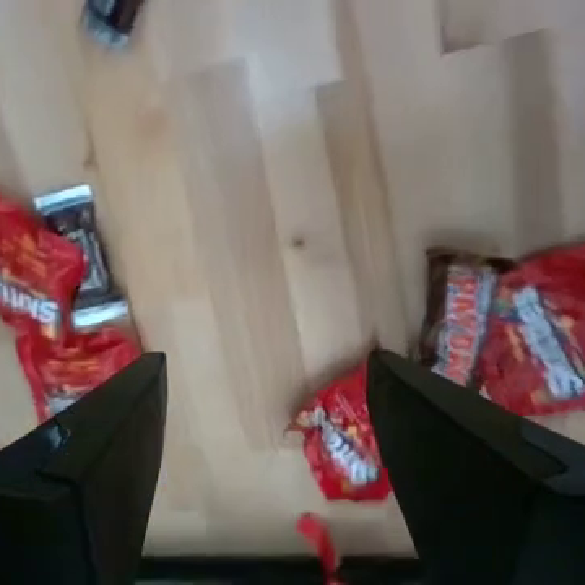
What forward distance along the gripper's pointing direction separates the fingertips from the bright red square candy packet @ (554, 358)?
0.13 metres
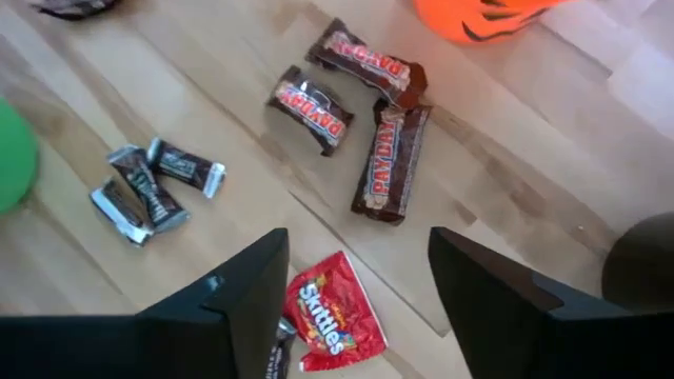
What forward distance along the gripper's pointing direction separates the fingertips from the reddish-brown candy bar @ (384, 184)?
0.15 metres
